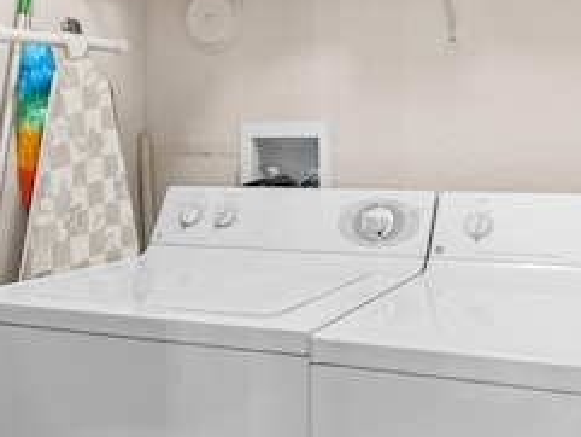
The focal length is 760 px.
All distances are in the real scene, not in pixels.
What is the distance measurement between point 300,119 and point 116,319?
94 centimetres

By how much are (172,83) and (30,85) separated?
1.69 ft

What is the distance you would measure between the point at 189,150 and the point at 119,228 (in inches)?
14.9

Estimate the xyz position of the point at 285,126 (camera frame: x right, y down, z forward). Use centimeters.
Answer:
(-1, -26, 215)

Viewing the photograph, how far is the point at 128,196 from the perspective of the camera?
2.13 m

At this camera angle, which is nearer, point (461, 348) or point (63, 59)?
point (461, 348)

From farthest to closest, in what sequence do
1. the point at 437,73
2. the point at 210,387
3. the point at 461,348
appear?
the point at 437,73 → the point at 210,387 → the point at 461,348

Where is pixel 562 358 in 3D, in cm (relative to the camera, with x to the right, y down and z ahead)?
(37, 19, 102)

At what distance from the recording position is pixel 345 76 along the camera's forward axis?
2.06 m

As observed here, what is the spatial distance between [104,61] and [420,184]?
0.98m

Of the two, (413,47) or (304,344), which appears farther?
(413,47)

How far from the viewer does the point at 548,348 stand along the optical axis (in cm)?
106

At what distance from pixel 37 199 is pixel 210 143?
0.58 m

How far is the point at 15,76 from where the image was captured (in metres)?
1.90

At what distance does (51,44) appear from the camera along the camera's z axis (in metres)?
1.91

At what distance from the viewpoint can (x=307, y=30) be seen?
2106 millimetres

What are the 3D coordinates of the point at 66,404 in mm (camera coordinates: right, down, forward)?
(-390, 323, 1450)

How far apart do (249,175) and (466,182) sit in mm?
635

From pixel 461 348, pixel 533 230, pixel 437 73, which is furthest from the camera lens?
pixel 437 73

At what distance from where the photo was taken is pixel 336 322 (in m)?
1.26

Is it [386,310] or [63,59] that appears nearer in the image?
[386,310]

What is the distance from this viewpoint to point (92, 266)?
1.94 metres

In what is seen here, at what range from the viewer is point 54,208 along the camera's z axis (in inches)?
74.4
